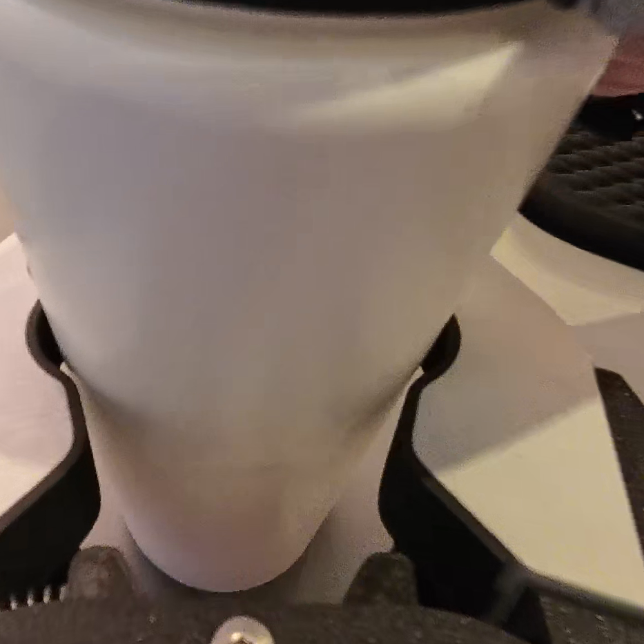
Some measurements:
Please determine how far apart the spot at pixel (87, 339) and the spot at pixel (534, 257) are. In m, please. Reply in plain English.
About 0.283 m, straight-line.
Check which of the spot at pixel (310, 163) and the spot at pixel (510, 432) is farther from the camera. Reply in plain English.
The spot at pixel (510, 432), I'd say.
From this vantage point, how far off is the spot at pixel (435, 307) in m? Reply in plain English.
The spot at pixel (435, 307) sits about 0.074 m away.
